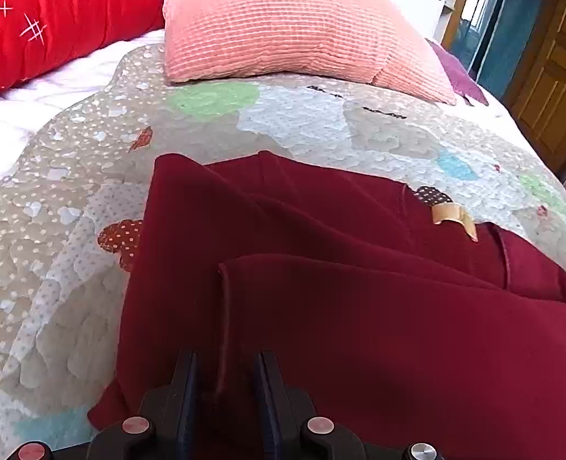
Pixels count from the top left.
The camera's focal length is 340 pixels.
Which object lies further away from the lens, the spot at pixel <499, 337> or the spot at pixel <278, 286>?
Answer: the spot at pixel <499, 337>
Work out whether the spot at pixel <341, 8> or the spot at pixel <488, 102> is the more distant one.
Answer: the spot at pixel <488, 102>
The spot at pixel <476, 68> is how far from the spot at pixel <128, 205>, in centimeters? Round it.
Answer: 324cm
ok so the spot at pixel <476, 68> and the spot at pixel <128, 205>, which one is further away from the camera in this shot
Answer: the spot at pixel <476, 68>
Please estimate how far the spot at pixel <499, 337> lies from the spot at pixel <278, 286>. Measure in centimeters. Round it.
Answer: 14cm
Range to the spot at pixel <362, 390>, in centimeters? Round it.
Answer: 13cm
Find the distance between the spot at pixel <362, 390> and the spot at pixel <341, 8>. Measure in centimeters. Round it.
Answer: 38cm
